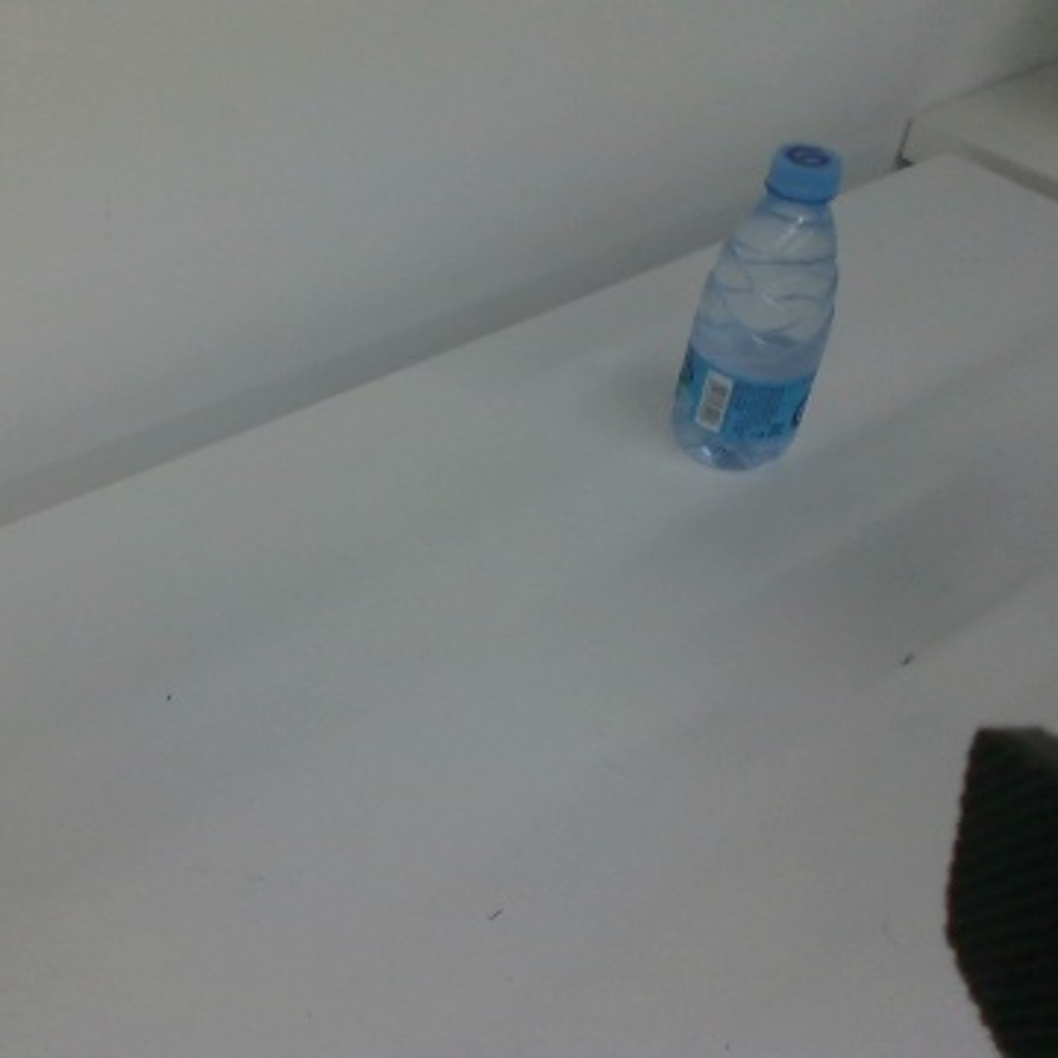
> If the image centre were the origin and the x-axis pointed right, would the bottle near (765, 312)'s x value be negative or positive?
positive
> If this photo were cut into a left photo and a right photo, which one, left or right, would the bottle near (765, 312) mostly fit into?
right
